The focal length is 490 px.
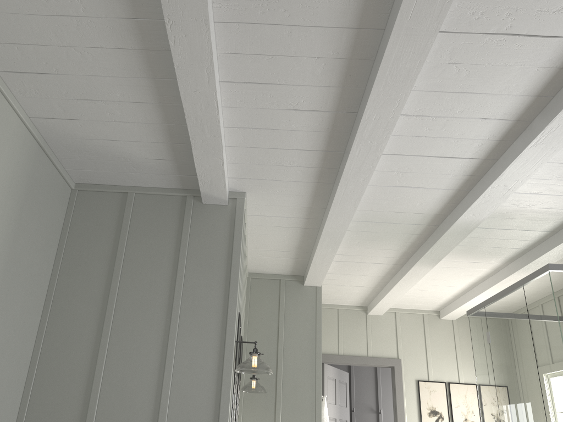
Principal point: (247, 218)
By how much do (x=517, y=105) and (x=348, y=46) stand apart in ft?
3.00

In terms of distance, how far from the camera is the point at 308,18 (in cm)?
189

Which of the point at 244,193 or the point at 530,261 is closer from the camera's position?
the point at 244,193

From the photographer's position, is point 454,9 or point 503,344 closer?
point 454,9

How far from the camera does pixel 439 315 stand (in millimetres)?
5739

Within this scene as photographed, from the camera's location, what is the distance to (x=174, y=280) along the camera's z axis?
3040mm

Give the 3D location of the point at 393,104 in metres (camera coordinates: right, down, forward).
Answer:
(0.66, -0.51, 2.18)

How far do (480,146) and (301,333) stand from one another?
2.63 m

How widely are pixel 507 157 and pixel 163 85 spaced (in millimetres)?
1849

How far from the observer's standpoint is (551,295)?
2914 mm

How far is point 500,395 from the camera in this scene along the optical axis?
3460 mm

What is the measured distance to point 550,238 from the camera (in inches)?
142

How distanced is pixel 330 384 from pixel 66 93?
14.8 feet

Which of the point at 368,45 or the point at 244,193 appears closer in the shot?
the point at 368,45

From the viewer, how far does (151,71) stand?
2229mm

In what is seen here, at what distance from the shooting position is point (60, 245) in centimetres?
314

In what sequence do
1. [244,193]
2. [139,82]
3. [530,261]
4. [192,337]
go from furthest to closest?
[530,261]
[244,193]
[192,337]
[139,82]

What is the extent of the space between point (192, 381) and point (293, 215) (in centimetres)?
139

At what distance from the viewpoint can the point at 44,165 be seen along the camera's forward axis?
288 cm

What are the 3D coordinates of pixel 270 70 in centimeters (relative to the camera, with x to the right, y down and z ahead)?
(10, -66, 217)

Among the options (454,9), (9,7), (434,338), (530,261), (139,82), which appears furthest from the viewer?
(434,338)

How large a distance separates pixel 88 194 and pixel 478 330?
3.14 m

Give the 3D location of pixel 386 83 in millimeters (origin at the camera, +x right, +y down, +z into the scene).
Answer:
(592, -575, 2062)
